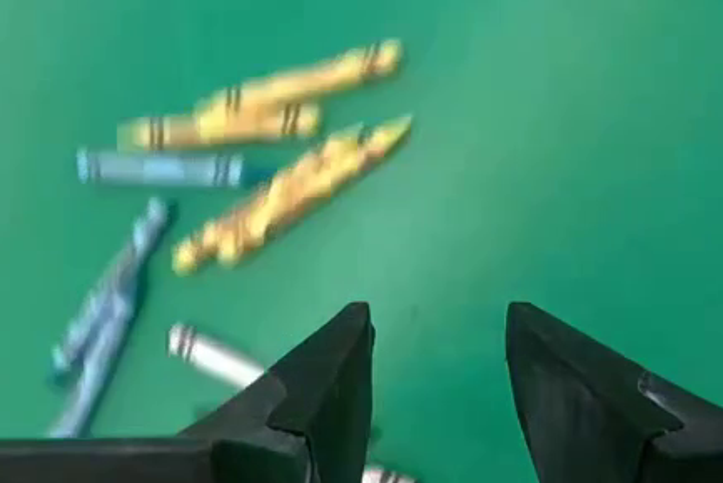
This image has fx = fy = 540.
Tell me the width of the paper-wrapped yellow crayon near (308, 181) in the real world. I'd put it at 0.019 meters.
Give me a length estimate for the paper-wrapped yellow crayon near (308, 181). 0.112 meters or so.
What's the distance to the paper-wrapped yellow crayon near (308, 181) from the camera position? Close to 0.223 meters.
